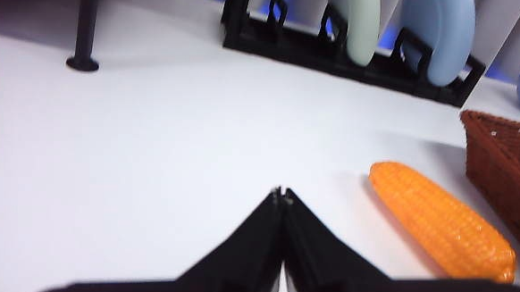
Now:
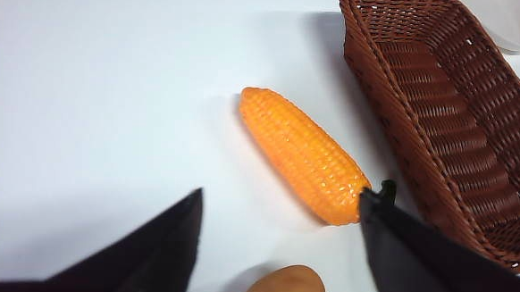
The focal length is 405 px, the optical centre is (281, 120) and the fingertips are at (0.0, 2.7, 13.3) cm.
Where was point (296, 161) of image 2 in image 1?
[428, 215]
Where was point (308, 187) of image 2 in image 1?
[442, 241]
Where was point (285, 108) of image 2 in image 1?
[415, 173]
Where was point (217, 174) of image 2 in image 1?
[346, 223]
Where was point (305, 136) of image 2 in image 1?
[436, 193]
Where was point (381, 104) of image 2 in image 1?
[514, 207]
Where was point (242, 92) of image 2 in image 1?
[371, 167]
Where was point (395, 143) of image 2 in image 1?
out of view
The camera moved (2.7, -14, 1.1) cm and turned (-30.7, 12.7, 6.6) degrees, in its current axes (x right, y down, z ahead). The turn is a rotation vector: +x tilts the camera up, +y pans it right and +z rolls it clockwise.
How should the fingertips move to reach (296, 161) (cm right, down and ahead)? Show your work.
In image 1: (428, 215)
Lens distortion: small
With the camera's turn undone = (428, 215) rotated by (30.7, -12.7, -6.6) degrees = (330, -20)
Disparity in y = -20 - 161 = -181 px
Pixels from centre = -20 - 120 = -140 px
Depth = (focal length * move down - pixels from centre * move ahead) / disparity = (405 * (-14) - (-140) * 1.1) / (-181) = (-5670 - (-154)) / (-181) = -5516 / (-181) = 30.5 cm
Right of the camera = (x - centre x) * depth / focal length = (296 - 281) * 30.5 / 405 = 1.1 cm
Down from the camera = (y - centre y) * depth / focal length = (161 - 120) * 30.5 / 405 = 3.1 cm
Offset = (right, down, depth) - fingertips = (1.1, 3.1, 30.5) - (0.0, 2.7, 13.3) = (1.1, 0.4, 17.2) cm
Is that point where the fingertips would close? no
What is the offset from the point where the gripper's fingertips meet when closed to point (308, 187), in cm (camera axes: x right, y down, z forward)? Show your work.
In image 1: (442, 241)
Lens distortion: small
With the camera's turn undone = (442, 241) rotated by (30.7, -12.7, -6.6) degrees = (343, 4)
Disparity in y = 4 - 187 = -183 px
Pixels from centre = 4 - 120 = -116 px
Depth = (focal length * move down - pixels from centre * move ahead) / disparity = (405 * (-14) - (-116) * 1.1) / (-183) = (-5670 - (-127.6)) / (-183) = -5542.4 / (-183) = 30.3 cm
Right of the camera = (x - centre x) * depth / focal length = (308 - 281) * 30.3 / 405 = 2.0 cm
Down from the camera = (y - centre y) * depth / focal length = (187 - 120) * 30.3 / 405 = 5.0 cm
Offset = (right, down, depth) - fingertips = (2.0, 5.0, 30.3) - (0.0, 2.7, 13.3) = (2.0, 2.3, 17.0) cm
Is that point where the fingertips would close? no
